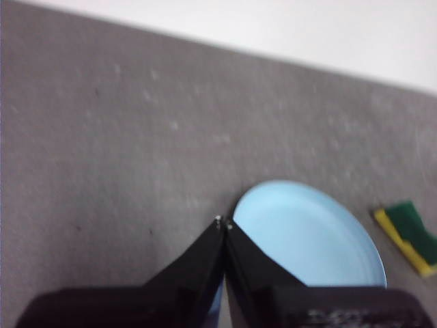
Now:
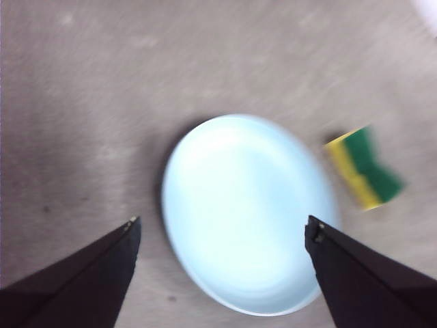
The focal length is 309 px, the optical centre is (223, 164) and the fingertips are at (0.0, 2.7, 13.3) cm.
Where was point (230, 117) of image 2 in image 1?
[283, 183]
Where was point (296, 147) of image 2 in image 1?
[342, 209]
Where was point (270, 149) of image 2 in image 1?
[318, 211]
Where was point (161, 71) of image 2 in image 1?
[233, 156]
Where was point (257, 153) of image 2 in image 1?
[306, 212]
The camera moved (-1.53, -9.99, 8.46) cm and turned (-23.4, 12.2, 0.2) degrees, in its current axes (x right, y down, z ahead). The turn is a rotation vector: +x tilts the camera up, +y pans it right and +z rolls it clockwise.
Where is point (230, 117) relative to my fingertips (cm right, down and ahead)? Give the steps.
In image 1: (283, 183)
Lens distortion: small
With the camera's turn undone = (283, 183) rotated by (23.4, -12.2, -0.2) degrees = (217, 53)
Parallax in y = 53 - 117 = -64 px
Pixels from centre = 53 - 164 = -111 px
Depth = (focal length · move down - pixels from centre · move ahead) / parallax = (309 · (-9.99) - (-111) · 8.46) / (-64) = (-3086.91 - (-939.06)) / (-64) = -2147.85 / (-64) = 33.6 cm
Right of the camera = (x - centre x) · depth / focal length = (230 - 223) · 33.6 / 309 = 0.8 cm
Down from the camera = (y - centre y) · depth / focal length = (117 - 164) · 33.6 / 309 = -5.1 cm
From the fingertips = (right, down, depth) - fingertips = (0.8, -5.1, 33.6) - (0.0, 2.7, 13.3) = (0.8, -7.8, 20.3) cm
Between the fingers? no
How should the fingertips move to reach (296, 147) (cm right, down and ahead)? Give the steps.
In image 1: (342, 209)
Lens distortion: small
With the camera's turn undone = (342, 209) rotated by (23.4, -12.2, -0.2) degrees = (272, 81)
Parallax in y = 81 - 147 = -66 px
Pixels from centre = 81 - 164 = -83 px
Depth = (focal length · move down - pixels from centre · move ahead) / parallax = (309 · (-9.99) - (-83) · 8.46) / (-66) = (-3086.91 - (-702.18)) / (-66) = -2384.73 / (-66) = 36.1 cm
Right of the camera = (x - centre x) · depth / focal length = (296 - 223) · 36.1 / 309 = 8.5 cm
Down from the camera = (y - centre y) · depth / focal length = (147 - 164) · 36.1 / 309 = -2.0 cm
From the fingertips = (right, down, depth) - fingertips = (8.5, -2.0, 36.1) - (0.0, 2.7, 13.3) = (8.5, -4.7, 22.8) cm
Between the fingers? no
